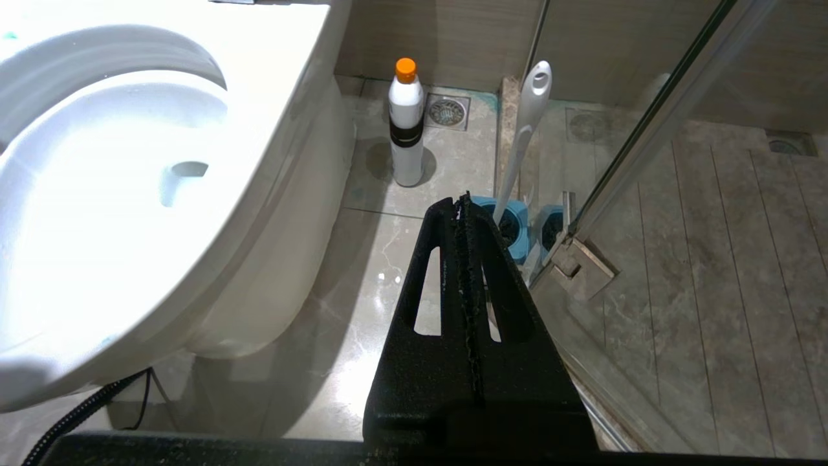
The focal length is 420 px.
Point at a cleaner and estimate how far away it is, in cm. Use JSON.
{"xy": [406, 98], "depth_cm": 64.9}
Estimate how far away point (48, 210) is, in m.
0.49
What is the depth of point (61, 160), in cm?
50.5
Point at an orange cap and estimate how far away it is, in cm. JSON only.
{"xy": [406, 66], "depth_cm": 62.8}
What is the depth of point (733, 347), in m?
0.34
